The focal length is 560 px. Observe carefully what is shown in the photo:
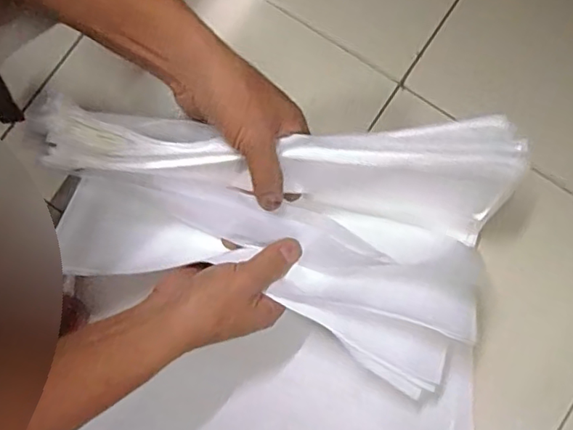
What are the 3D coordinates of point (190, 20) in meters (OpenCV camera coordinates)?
(-0.062, -0.126, 0.363)

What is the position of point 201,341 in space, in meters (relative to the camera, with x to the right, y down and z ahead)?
(-0.059, 0.088, 0.390)

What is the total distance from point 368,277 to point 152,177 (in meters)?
0.180

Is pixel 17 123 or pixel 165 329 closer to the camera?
pixel 165 329

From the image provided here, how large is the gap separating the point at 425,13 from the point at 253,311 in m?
0.357

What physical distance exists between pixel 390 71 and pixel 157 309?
1.106 feet

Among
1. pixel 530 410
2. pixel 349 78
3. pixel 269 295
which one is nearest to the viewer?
pixel 269 295

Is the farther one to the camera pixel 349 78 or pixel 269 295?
pixel 349 78

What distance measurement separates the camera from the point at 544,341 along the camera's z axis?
1.730 ft

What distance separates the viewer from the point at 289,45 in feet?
1.889

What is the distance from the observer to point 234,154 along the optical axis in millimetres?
409

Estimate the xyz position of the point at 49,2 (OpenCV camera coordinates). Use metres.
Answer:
(-0.146, -0.131, 0.343)

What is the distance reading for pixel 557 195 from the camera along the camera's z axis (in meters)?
0.540

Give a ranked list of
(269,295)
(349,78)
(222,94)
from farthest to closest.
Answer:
(349,78) > (269,295) > (222,94)

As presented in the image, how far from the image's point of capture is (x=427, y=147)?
1.314 feet

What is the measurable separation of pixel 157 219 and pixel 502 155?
0.272 meters

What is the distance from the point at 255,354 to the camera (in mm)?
506

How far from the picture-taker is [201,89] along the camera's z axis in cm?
37.5

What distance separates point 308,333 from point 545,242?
0.240 meters

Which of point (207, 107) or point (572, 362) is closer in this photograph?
point (207, 107)

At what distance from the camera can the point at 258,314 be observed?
0.415 m

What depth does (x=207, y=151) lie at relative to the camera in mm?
410
